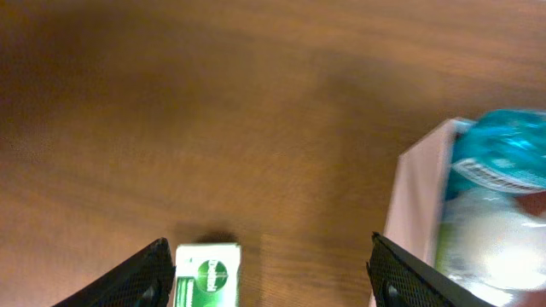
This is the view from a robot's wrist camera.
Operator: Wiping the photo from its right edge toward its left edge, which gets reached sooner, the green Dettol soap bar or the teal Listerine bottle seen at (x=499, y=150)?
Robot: The teal Listerine bottle
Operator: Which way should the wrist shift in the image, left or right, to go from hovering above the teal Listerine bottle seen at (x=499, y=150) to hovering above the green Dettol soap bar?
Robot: Left
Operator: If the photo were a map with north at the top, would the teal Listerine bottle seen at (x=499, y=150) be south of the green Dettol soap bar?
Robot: No
